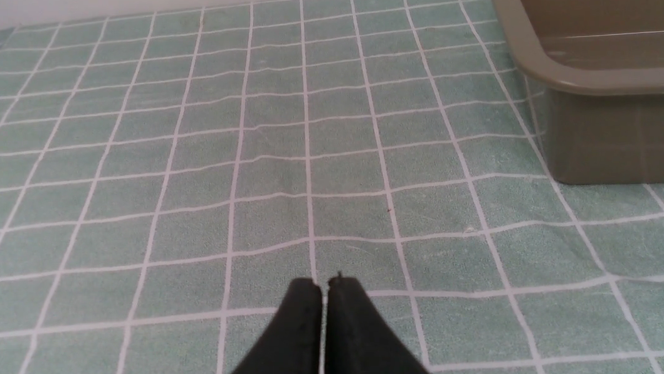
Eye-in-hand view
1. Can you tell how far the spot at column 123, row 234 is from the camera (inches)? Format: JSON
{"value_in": 12.9}
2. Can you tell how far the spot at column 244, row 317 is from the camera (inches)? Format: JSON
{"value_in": 10.9}
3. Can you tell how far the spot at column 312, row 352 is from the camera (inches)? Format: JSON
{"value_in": 3.4}
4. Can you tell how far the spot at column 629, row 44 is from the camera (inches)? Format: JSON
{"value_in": 16.9}
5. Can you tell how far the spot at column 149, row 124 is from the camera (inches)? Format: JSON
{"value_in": 16.1}
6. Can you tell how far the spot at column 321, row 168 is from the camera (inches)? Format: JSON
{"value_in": 14.1}
